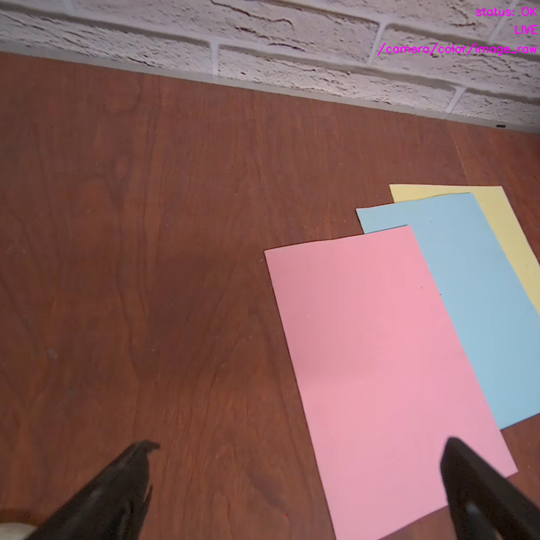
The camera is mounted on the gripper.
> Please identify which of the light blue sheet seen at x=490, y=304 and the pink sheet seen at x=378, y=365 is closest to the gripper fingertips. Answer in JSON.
{"estimate": "pink sheet"}
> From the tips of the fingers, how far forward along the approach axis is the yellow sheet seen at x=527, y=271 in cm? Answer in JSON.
{"estimate_cm": 22.2}
